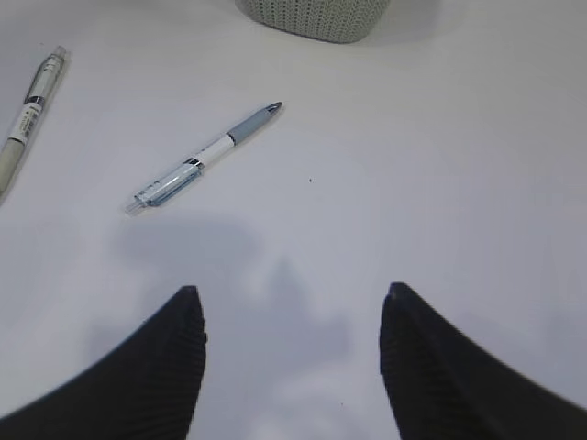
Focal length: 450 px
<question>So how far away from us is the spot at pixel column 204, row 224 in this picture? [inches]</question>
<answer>12.7</answer>
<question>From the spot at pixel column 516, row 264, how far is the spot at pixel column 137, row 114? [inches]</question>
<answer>12.2</answer>
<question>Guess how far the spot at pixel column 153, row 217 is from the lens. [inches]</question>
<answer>12.7</answer>
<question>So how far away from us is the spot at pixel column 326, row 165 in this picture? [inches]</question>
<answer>13.9</answer>
